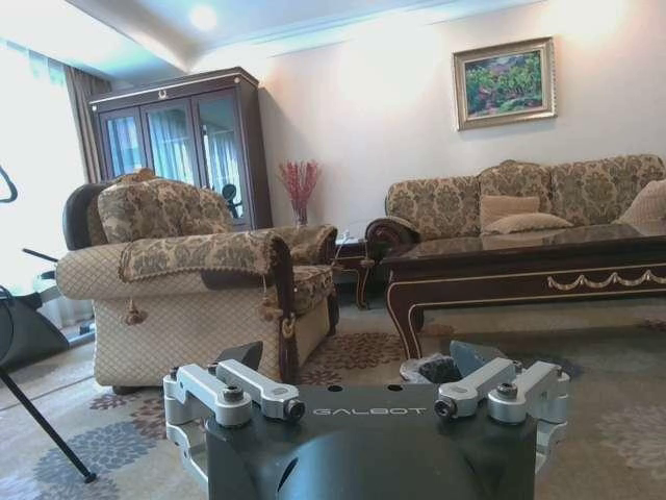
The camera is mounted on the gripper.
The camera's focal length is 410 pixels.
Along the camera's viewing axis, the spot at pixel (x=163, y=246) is 1.57 metres out.
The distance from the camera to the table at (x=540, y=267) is 1.53 metres.
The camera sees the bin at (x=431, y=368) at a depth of 1.15 metres.
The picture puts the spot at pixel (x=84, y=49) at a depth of 3.45 metres.
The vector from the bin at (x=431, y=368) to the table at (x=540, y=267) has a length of 0.69 metres.
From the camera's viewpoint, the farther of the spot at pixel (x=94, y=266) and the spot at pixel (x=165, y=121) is the spot at pixel (x=165, y=121).
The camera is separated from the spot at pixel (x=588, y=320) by 2.24 metres.
